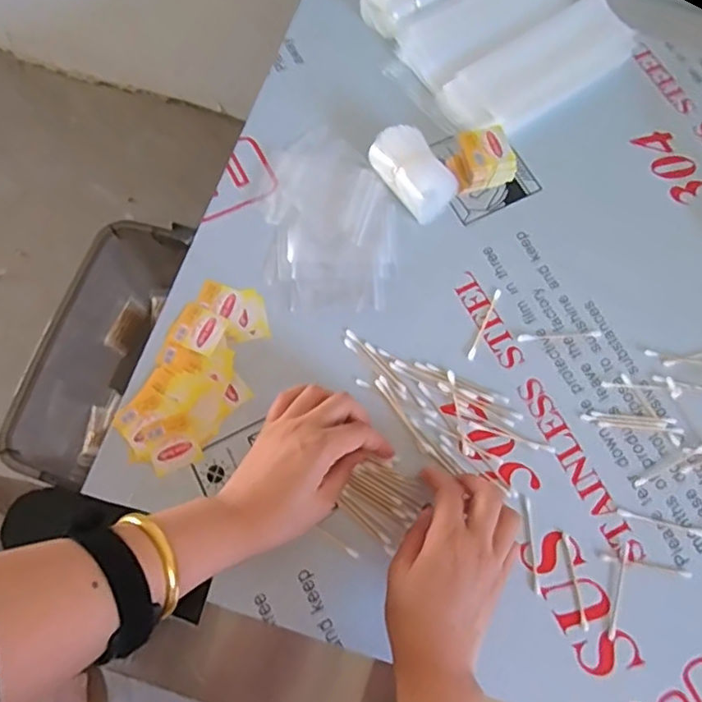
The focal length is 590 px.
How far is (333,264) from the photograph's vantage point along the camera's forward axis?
1.743 feet

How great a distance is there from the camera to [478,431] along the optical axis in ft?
1.63

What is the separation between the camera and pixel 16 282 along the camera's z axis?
0.99 metres

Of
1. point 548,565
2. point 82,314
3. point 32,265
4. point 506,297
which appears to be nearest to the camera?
point 548,565

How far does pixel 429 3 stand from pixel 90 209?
689mm

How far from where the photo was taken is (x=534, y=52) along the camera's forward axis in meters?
0.59

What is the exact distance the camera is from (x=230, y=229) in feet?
1.78

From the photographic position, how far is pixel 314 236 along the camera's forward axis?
0.53m

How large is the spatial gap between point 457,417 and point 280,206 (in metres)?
0.25

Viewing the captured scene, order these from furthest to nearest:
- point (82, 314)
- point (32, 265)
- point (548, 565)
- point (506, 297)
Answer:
point (32, 265) → point (82, 314) → point (506, 297) → point (548, 565)

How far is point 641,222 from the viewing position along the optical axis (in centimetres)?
56.3

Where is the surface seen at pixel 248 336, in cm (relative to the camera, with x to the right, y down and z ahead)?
(-8.9, -1.3, 51.5)

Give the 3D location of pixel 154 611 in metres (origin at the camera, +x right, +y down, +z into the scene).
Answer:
(-0.115, 0.152, 0.354)

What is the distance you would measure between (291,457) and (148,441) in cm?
13.8

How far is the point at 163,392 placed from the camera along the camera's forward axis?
49.9 cm

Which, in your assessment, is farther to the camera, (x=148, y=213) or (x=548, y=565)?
(x=148, y=213)

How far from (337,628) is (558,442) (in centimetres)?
23.1

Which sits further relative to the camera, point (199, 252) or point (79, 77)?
point (79, 77)

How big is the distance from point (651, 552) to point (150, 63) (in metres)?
1.06

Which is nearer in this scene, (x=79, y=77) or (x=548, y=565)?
(x=548, y=565)

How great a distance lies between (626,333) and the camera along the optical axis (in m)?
0.53

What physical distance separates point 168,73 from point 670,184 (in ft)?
2.83

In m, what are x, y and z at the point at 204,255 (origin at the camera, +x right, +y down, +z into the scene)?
(-0.133, -0.087, 0.537)
